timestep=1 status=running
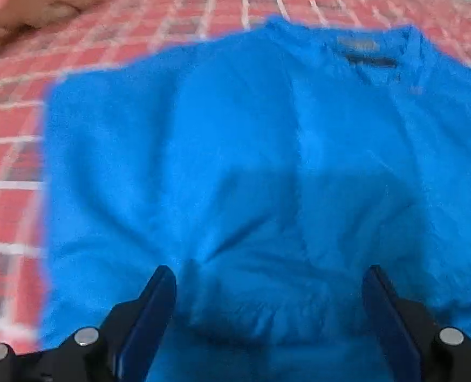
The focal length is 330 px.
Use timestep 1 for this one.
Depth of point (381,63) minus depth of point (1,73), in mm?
Something like -50 millimetres.

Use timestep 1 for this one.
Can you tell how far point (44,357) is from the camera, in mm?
Roughly 72 millimetres.

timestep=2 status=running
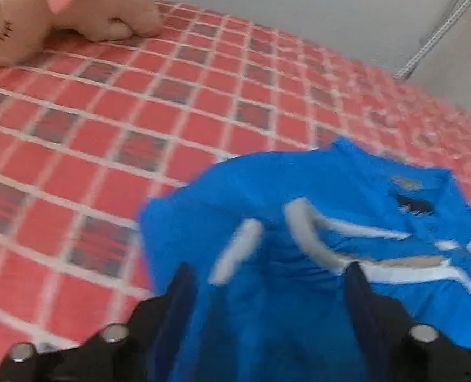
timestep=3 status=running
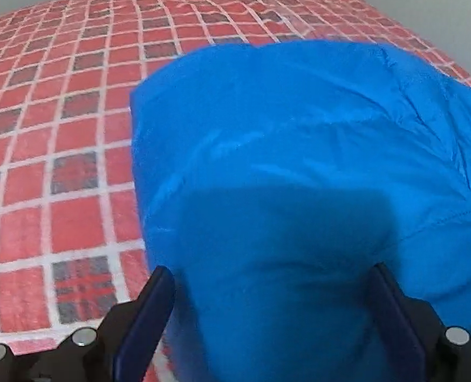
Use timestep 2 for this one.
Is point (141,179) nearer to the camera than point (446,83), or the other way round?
Point (141,179) is closest.

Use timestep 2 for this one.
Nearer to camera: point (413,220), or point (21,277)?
Going with point (21,277).

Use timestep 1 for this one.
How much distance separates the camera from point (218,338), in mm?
131 millimetres.

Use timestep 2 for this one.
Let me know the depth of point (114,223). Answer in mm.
Estimated at 221 millimetres.

